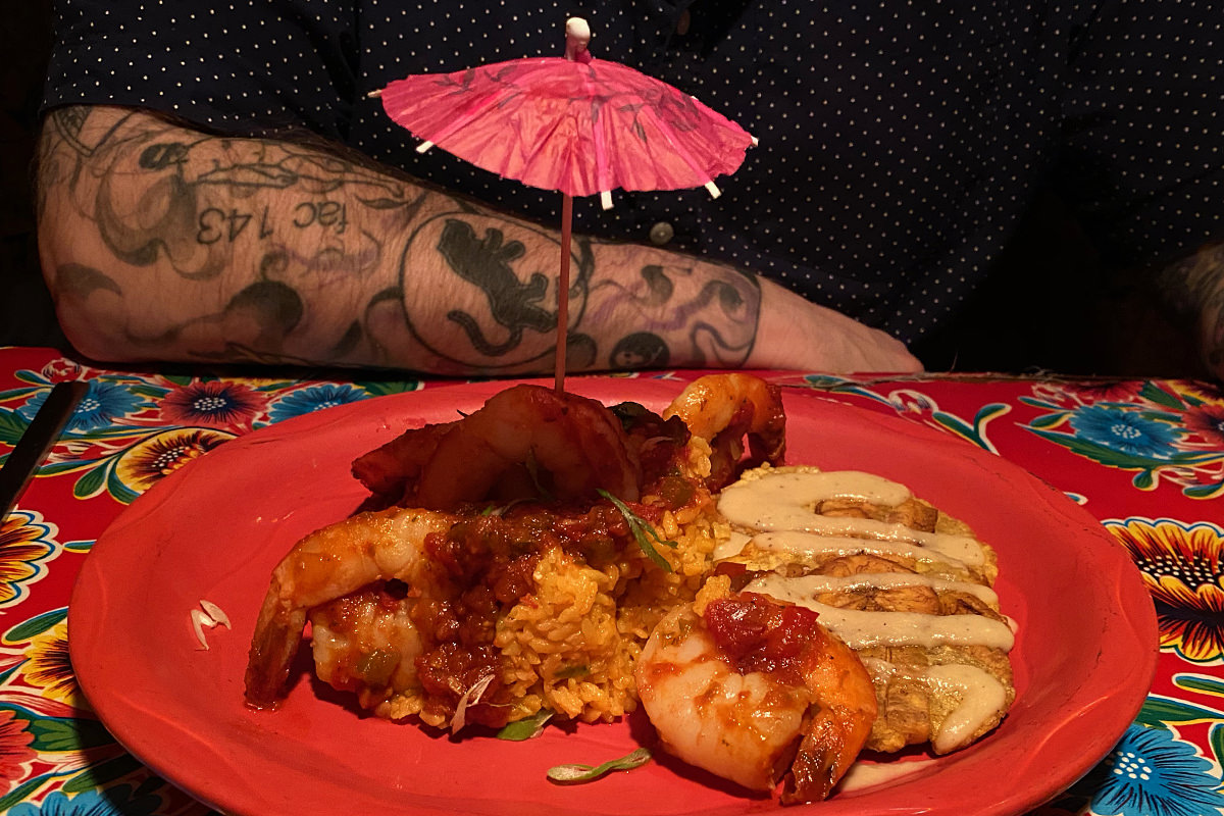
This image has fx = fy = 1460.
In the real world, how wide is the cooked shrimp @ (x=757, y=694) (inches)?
roughly 2.1 inches

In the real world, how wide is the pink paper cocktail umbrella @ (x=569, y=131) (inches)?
roughly 3.2 inches

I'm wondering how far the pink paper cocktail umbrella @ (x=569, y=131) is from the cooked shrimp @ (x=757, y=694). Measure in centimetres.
roughly 13.1 centimetres

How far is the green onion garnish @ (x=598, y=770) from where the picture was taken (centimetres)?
roughly 33.5 centimetres

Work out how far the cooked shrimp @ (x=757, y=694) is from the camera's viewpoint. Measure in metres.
roughly 0.329 metres

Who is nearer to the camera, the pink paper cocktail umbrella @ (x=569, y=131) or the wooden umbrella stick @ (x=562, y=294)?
the pink paper cocktail umbrella

